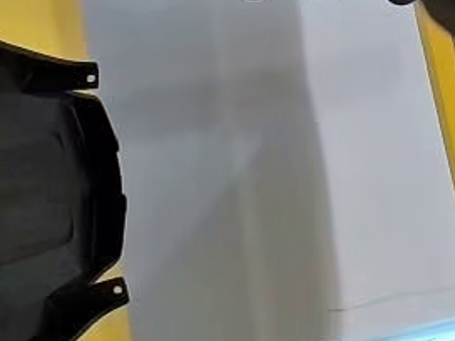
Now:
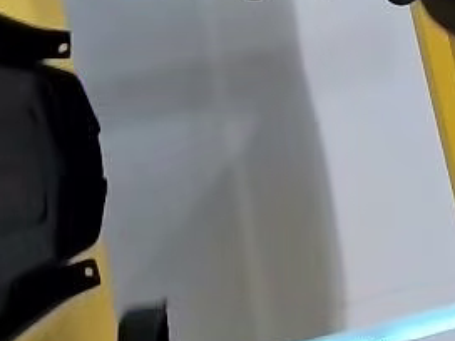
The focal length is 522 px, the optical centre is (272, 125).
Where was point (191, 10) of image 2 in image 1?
[199, 25]
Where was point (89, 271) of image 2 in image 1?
[118, 289]
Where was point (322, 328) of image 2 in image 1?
[323, 338]
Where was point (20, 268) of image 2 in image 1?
[50, 287]
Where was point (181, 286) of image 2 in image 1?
[188, 299]
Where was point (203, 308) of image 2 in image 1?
[209, 317]
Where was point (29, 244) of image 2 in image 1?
[56, 264]
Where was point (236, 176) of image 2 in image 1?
[243, 188]
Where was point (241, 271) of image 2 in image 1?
[247, 281]
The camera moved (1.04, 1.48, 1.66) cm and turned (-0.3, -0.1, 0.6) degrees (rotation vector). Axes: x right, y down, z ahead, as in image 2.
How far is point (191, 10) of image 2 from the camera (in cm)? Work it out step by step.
Match in image 1: (199, 25)
Lens distortion: small
With the camera's turn undone = (199, 25) rotated by (0.3, 0.1, -0.6) degrees = (199, 23)
Shift in y = 23 - 10 = 13 px
Pixels from centre = 23 - 125 = -102 px
Depth = (focal length * move down - pixels from centre * move ahead) / shift = (522 * 1.48 - (-102) * 1.66) / 13 = (772.56 - (-169.32)) / 13 = 941.88 / 13 = 72.5 cm
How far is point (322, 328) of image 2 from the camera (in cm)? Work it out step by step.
Match in image 1: (323, 338)
Lens distortion: small
With the camera's turn undone = (323, 338) rotated by (0.3, 0.1, -0.6) degrees = (326, 334)
Shift in y = 334 - 328 = 6 px, too small to triangulate
Estimated depth ~ 70.0 cm
